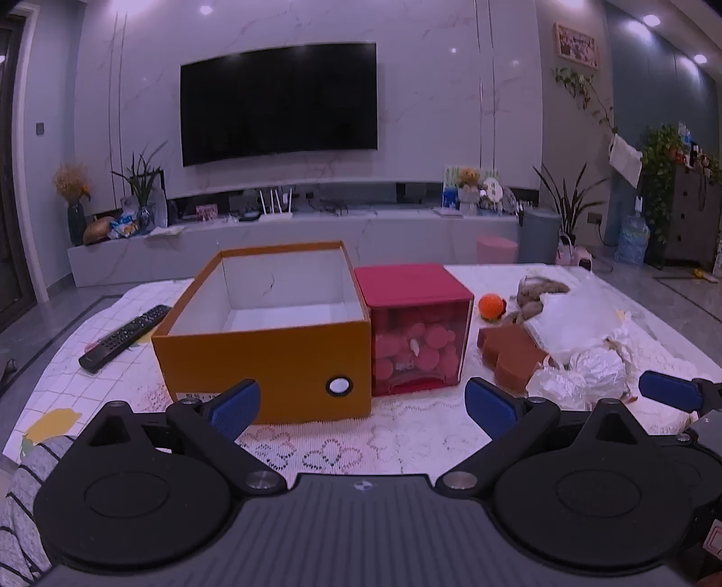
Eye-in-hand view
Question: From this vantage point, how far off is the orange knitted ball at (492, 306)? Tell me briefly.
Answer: 52.4 centimeters or so.

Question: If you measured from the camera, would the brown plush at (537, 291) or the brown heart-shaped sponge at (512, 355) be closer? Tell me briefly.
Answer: The brown heart-shaped sponge, it seems.

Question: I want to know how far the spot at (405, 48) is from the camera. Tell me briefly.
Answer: Looks like 163.2 centimeters.

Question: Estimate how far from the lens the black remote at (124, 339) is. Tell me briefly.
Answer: Roughly 46.4 centimeters from the viewpoint.

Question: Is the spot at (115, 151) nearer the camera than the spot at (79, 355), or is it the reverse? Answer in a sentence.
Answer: The spot at (79, 355) is nearer.

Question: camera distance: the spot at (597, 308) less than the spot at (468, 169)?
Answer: yes

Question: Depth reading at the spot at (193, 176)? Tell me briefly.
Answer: About 186.8 centimeters.

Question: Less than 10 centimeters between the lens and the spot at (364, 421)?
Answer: no

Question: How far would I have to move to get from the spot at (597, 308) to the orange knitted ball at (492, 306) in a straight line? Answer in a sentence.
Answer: I get 17.6 centimeters.

